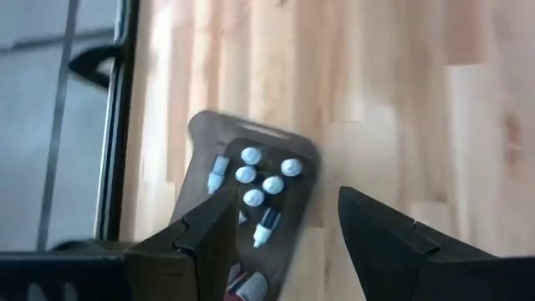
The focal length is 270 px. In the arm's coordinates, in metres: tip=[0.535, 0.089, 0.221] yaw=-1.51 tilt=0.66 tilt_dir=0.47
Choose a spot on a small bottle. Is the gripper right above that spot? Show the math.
Small bottle: at (268, 224)
Spot straight below the gripper: (335, 214)
Error right in the picture ≈ -0.069 m
Error up in the picture ≈ -0.011 m
Picture right, in the arm's axes = (cos(yaw), sin(yaw)) = (cos(-1.51), sin(-1.51)) = (0.061, -0.998)
Picture up, in the arm's axes = (-sin(yaw), cos(yaw)) = (0.998, 0.061)
Move = error right × picture right + error up × picture up = -0.069 × (0.061, -0.998) + (-0.011) × (0.998, 0.061) = (-0.015, 0.068) m
Target = tip + move = (0.535, 0.089) + (-0.015, 0.068) = (0.520, 0.157) m
Distance to move = √((-0.015)² + 0.068²) = 0.070 m
Lined up (within 0.02 m)? 0.070 ≥ 0.02, so no
